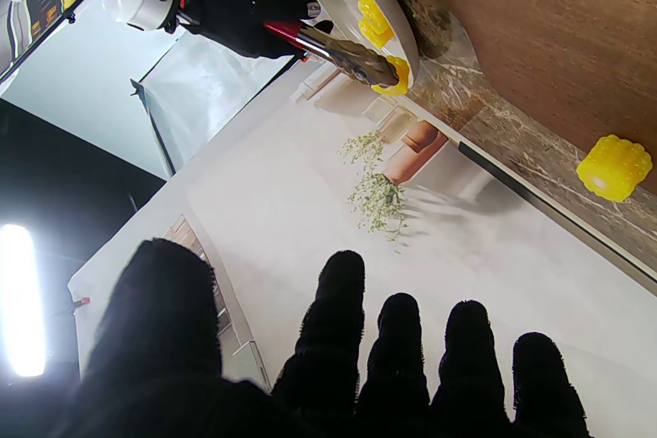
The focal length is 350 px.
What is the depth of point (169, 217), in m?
1.201
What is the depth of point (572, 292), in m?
0.572
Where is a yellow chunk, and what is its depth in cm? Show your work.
Pixel: (613, 168)
Endpoints: (592, 149), (636, 184)
Size in the image = √((636 − 592)² + (184 − 149)²) = 56 px
Actual size ≈ 4.2 cm
Depth = focal length × actual size / size in the image = 350 × 4.2 / 56 = 26.2 cm
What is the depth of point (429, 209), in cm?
73.9
